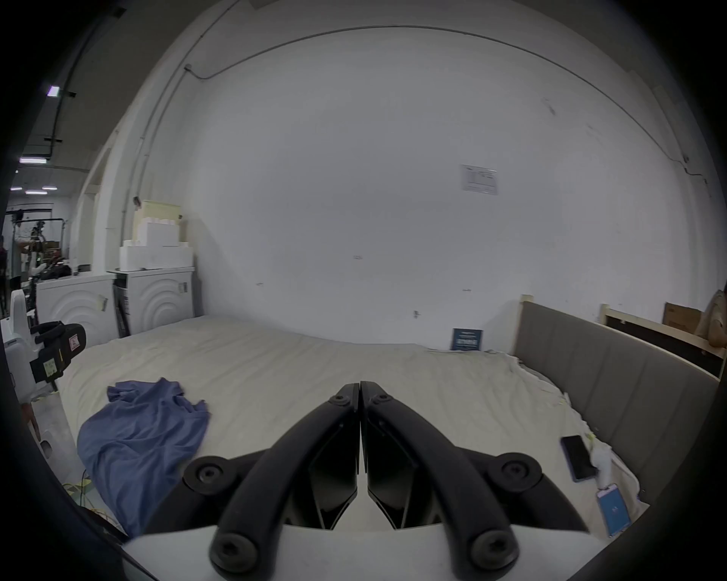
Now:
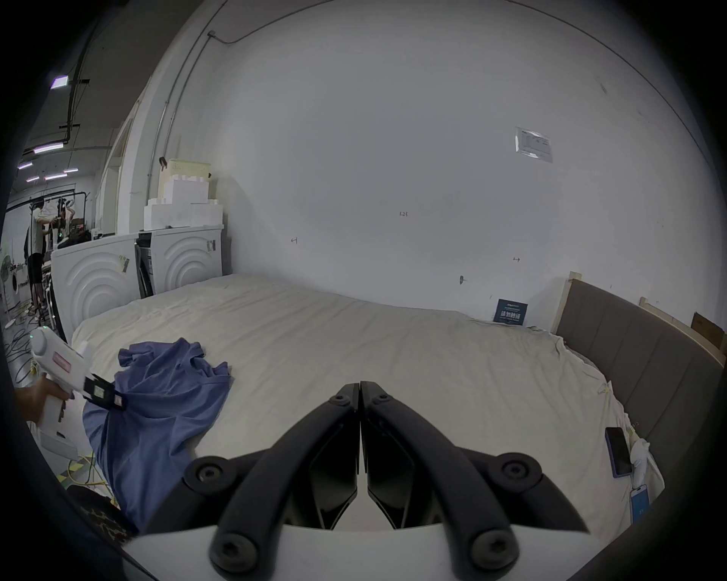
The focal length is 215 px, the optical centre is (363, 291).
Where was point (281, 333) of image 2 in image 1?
[250, 373]
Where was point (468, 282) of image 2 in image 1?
[422, 316]
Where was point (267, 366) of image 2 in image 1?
[238, 403]
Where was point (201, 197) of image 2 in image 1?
[172, 240]
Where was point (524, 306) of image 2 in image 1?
[479, 333]
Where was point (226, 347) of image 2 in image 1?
[202, 386]
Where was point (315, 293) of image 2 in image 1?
[281, 334]
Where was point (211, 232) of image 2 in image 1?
[183, 274]
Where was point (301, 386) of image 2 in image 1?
[268, 419]
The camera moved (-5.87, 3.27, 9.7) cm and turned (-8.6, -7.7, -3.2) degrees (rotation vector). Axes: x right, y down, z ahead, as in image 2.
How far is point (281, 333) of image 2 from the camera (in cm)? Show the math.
Same point in image 1: (250, 373)
Lens distortion: too large to triangulate
Depth by eye ≈ 68.0 cm
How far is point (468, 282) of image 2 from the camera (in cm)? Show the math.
Same point in image 1: (422, 316)
Lens distortion: too large to triangulate
Depth by eye ≈ 101.5 cm
